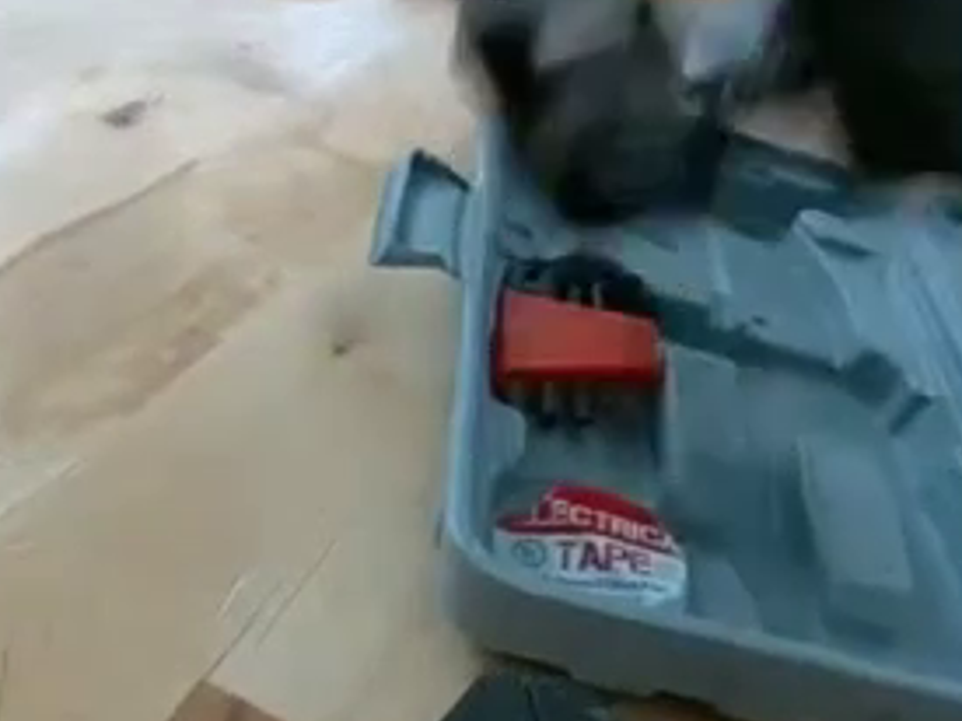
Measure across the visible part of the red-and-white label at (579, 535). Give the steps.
Real span ≈ 3.4 cm
Endpoints: (505, 515), (684, 564)
Span in the image = √((684 − 505)² + (564 − 515)²) = 186 px
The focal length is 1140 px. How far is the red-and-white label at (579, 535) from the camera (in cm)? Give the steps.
Depth = focal length × real span / span in the image = 1140 × 3.4 / 186 = 20.8 cm
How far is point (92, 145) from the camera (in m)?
0.282
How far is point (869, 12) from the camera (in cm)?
16.1
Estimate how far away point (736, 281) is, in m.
0.281
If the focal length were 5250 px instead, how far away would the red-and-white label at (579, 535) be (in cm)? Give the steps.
Depth = focal length × real span / span in the image = 5250 × 3.4 / 186 = 96.0 cm
